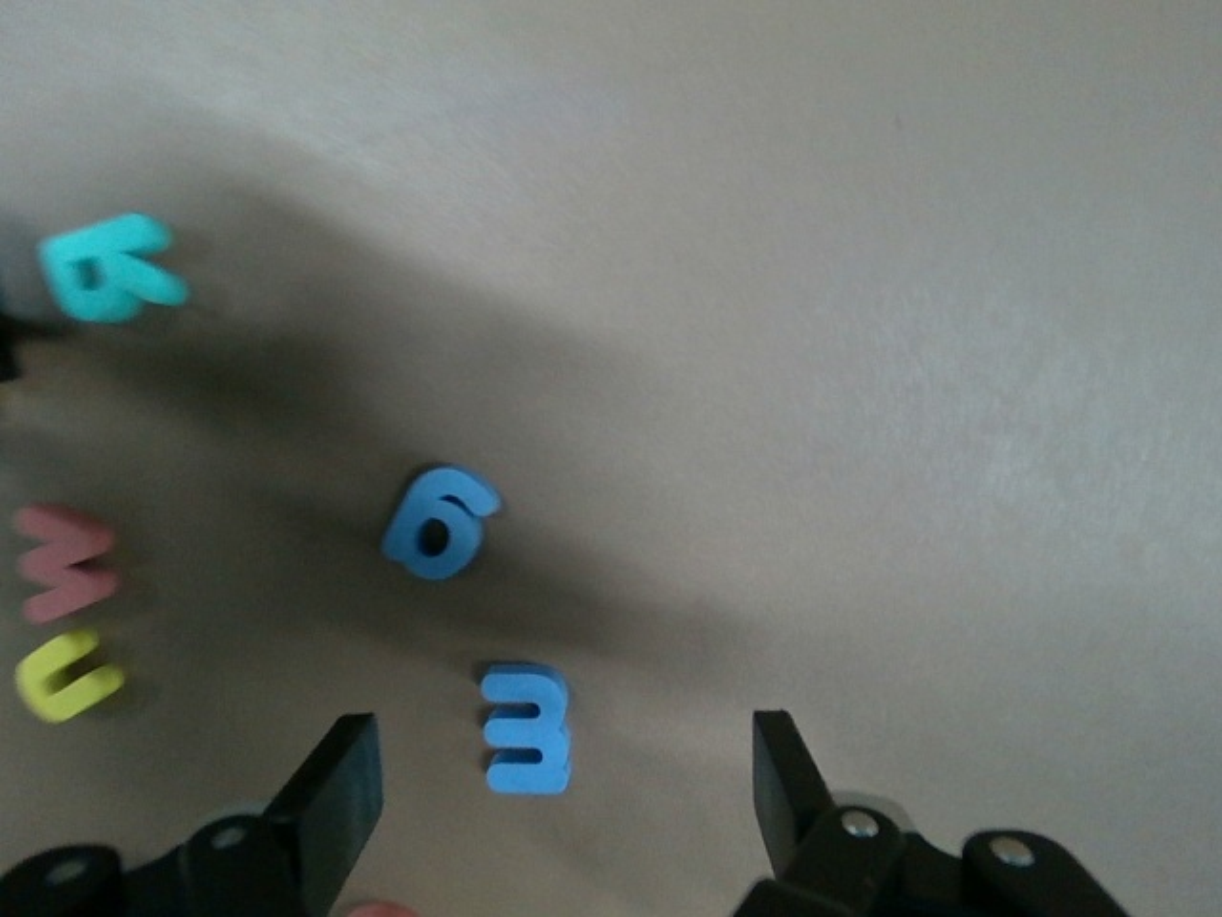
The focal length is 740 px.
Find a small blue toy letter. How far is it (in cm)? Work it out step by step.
Pixel: (524, 726)
Edges: (523, 662), (529, 794)
Span in the image = sqrt((529 - 523)**2 + (794 - 662)**2) = 132 px
Actual span ~ 3.9 cm
Distance = focal length * actual span / span in the image = 740 * 3.9 / 132 = 21.9 cm
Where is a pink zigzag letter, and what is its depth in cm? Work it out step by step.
Pixel: (73, 535)
Edges: (62, 507), (72, 612)
Span in the image = sqrt((72 - 62)**2 + (612 - 507)**2) = 105 px
Actual span ~ 3.2 cm
Distance = focal length * actual span / span in the image = 740 * 3.2 / 105 = 22.6 cm
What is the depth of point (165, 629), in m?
0.227
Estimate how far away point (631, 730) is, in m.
0.215
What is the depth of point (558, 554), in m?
0.211
